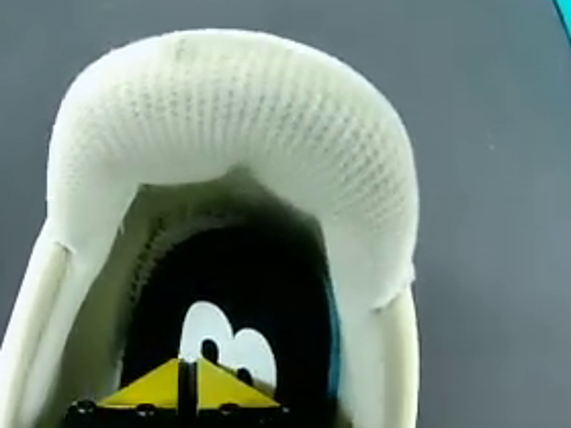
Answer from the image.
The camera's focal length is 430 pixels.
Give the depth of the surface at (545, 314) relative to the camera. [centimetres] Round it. 18
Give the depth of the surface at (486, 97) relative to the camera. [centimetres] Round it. 20
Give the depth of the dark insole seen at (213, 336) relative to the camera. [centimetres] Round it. 12
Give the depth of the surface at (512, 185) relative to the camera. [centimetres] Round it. 19
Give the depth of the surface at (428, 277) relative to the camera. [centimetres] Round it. 17
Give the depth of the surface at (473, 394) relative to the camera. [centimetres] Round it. 16
